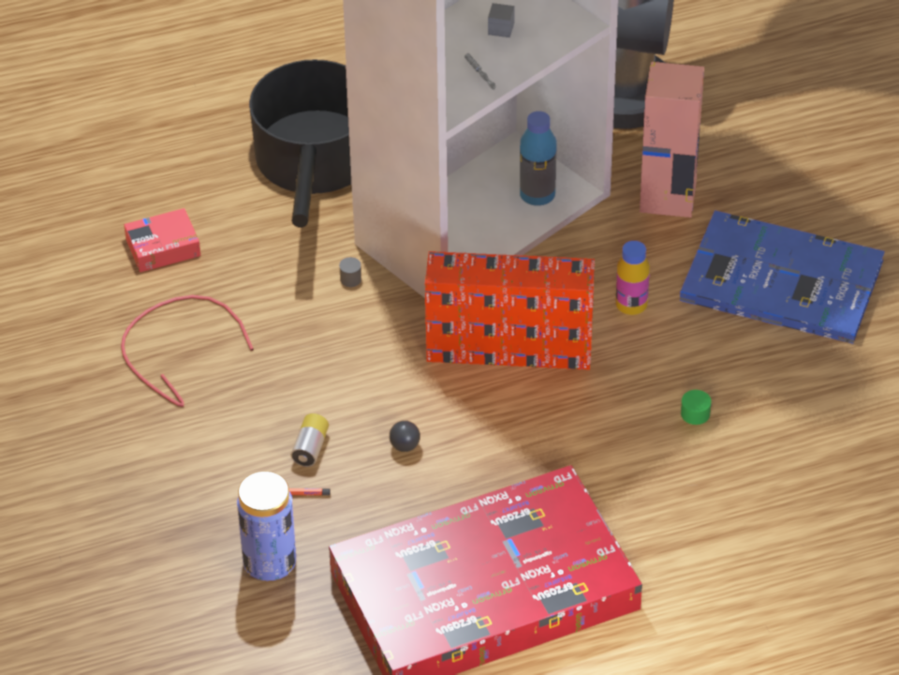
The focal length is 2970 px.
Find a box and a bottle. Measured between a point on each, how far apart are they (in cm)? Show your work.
Box: at (508, 309), depth: about 374.4 cm
Bottle: at (632, 279), depth: about 383.2 cm
Offset across the image: about 16.6 cm
Depth offset = 383.2 - 374.4 = 8.8 cm
Straight-line distance = sqrt(offset across the image^2 + depth offset^2) = sqrt(16.6^2 + 8.8^2) = 18.8 cm
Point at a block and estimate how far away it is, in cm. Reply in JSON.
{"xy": [501, 20], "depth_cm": 376.8}
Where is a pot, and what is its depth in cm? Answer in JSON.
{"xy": [302, 130], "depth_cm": 412.0}
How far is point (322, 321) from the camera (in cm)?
387.9
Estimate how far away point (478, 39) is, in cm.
378.5
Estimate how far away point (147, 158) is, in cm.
409.1
